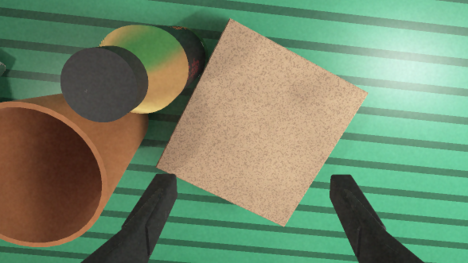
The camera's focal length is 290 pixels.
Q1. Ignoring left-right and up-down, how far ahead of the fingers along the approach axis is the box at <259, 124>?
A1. 7.8 centimeters

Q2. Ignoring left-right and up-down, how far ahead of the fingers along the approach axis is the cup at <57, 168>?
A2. 7.7 centimeters

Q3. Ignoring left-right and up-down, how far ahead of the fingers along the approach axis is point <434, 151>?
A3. 13.0 centimeters

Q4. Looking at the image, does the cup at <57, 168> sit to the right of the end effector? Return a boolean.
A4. False

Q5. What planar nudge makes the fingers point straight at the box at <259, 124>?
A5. 0.5 centimeters right / 0.4 centimeters up

